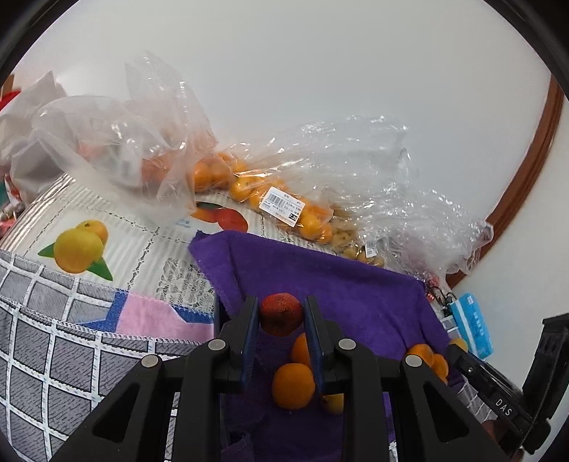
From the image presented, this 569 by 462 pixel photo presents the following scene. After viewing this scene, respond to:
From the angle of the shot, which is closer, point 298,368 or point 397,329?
point 298,368

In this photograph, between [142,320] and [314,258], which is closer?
[142,320]

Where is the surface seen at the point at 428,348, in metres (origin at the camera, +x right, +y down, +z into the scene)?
(0.184, 0.144, 0.207)

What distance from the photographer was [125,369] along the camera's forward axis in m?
0.10

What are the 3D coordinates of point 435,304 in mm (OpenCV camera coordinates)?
(324, 149, 374)

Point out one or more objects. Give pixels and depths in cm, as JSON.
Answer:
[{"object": "red fruit", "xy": [281, 319], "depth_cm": 10.7}]

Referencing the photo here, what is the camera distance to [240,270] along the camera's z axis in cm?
19.8

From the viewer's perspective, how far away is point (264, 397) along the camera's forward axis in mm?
127

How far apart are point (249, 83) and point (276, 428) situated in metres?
0.41

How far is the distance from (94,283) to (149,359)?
129mm

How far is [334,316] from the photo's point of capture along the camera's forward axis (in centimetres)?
22.8

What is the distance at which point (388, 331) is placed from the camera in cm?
24.8

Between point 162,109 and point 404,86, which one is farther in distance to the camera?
point 404,86

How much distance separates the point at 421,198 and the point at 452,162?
207 millimetres

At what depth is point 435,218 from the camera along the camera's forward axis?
0.30 m

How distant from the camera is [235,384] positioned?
2.35 inches

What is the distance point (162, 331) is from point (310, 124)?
301 mm

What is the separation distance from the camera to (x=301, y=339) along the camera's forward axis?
161mm
